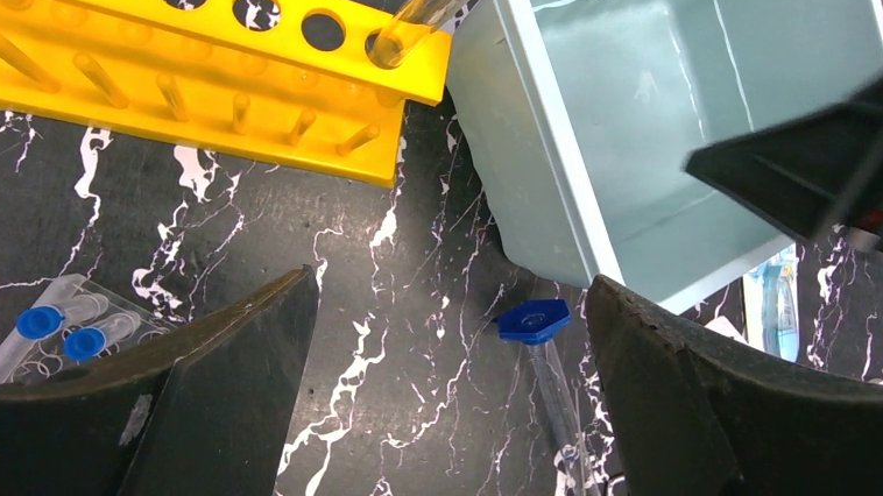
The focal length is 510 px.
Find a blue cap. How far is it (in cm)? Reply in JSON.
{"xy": [538, 318], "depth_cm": 35.6}
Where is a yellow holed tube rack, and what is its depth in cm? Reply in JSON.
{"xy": [85, 35], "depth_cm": 27.5}
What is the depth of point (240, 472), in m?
0.10
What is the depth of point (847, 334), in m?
0.54
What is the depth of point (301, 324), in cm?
13.6
